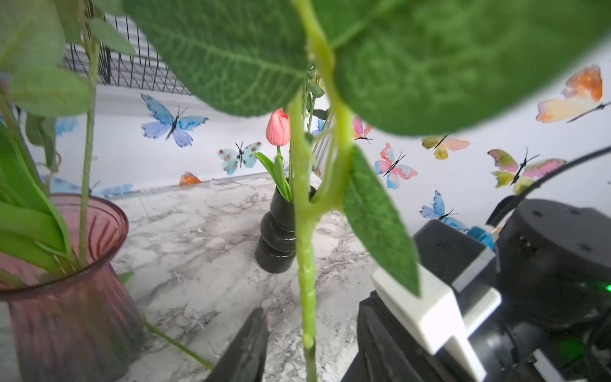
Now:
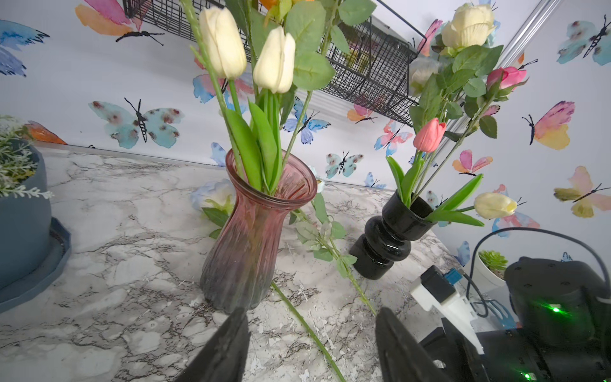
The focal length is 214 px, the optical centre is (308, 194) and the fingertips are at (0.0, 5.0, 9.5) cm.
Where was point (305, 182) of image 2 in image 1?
[109, 219]
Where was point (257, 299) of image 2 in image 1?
[125, 363]
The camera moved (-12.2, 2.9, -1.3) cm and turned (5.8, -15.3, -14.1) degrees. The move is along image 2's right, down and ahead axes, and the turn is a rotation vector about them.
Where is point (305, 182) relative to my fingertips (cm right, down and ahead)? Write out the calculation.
In image 1: (109, 219)
Lens distortion: small
Without the rotation = (109, 219) rotated by (-5.8, 15.3, 14.1) degrees = (193, 200)
Disparity in x = 193 - 305 = -112 px
Pixels from centre = 193 - 308 = -115 px
Depth = (focal length * move right - pixels from centre * move ahead) / disparity = (214 * (-12.2) - (-115) * (-1.3)) / (-112) = (-2610.8 - 149.5) / (-112) = -2760.3 / (-112) = 24.6 cm
Right of the camera = (x - centre x) * depth / focal length = (305 - 308) * 24.6 / 214 = -0.3 cm
Down from the camera = (y - centre y) * depth / focal length = (182 - 194) * 24.6 / 214 = -1.4 cm
Offset = (right, down, depth) - fingertips = (-0.3, -1.4, 24.6) - (0.0, 5.0, 9.5) = (-0.3, -6.4, 15.1) cm
Would the fingertips close on that exact spot? no
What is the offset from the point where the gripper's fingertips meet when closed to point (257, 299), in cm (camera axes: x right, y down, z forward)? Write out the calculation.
In image 1: (125, 363)
Lens distortion: small
Without the rotation = (125, 363) rotated by (-5.8, 15.3, 14.1) degrees = (167, 325)
Disparity in x = 167 - 257 = -90 px
Pixels from centre = 167 - 308 = -141 px
Depth = (focal length * move right - pixels from centre * move ahead) / disparity = (214 * (-12.2) - (-141) * (-1.3)) / (-90) = (-2610.8 - 183.3) / (-90) = -2794.1 / (-90) = 31.0 cm
Right of the camera ~ -7.4 cm
Down from the camera ~ 14.2 cm
Offset = (right, down, depth) - fingertips = (-7.4, 14.2, 31.0) - (0.0, 5.0, 9.5) = (-7.4, 9.2, 21.5) cm
Would the fingertips close on that exact spot? no
